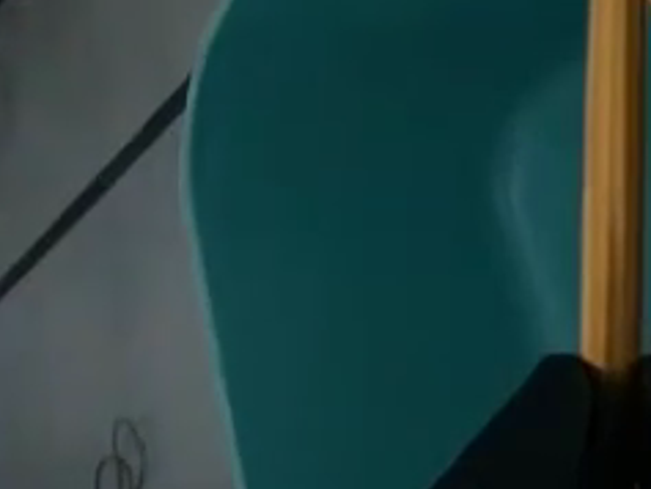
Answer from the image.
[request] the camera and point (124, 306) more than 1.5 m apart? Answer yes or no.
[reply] Yes
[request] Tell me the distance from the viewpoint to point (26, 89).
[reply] It's 3.22 m away.
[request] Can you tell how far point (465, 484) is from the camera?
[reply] About 0.07 m from the camera.
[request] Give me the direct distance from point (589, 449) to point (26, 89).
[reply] Close to 3.32 m.
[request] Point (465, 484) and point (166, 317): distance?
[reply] About 2.28 m apart.
